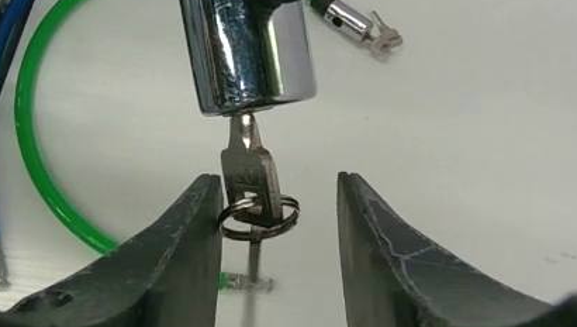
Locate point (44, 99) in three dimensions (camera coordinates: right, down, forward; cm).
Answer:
(-19.1, -5.1, 47.3)

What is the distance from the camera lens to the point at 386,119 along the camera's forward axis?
20.16 inches

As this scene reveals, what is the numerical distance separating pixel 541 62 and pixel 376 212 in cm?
50.9

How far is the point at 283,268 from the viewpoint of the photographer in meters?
0.45

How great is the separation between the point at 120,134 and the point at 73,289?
40.6 centimetres

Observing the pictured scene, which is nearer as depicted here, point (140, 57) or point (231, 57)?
point (231, 57)

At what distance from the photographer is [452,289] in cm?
8.0

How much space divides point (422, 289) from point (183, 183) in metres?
0.40

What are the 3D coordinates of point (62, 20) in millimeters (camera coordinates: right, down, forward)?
(-191, -121, 504)

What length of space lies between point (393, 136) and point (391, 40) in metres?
0.09

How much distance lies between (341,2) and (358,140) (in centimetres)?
12.8

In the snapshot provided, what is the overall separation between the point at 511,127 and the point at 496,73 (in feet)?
0.18

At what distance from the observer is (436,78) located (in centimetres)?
53.7

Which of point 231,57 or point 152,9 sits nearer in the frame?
point 231,57

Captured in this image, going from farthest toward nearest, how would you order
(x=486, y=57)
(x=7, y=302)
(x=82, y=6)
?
1. (x=486, y=57)
2. (x=82, y=6)
3. (x=7, y=302)

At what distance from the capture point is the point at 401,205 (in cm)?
48.3

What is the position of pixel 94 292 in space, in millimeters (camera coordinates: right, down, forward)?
(-25, 16, 79)

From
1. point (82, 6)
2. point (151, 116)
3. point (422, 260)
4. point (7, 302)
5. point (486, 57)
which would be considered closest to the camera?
point (422, 260)

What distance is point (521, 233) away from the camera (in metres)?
0.49

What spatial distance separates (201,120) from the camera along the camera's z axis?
487mm

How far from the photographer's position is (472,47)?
1.829 feet

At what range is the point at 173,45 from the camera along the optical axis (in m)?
0.51

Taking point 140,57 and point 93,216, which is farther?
point 140,57
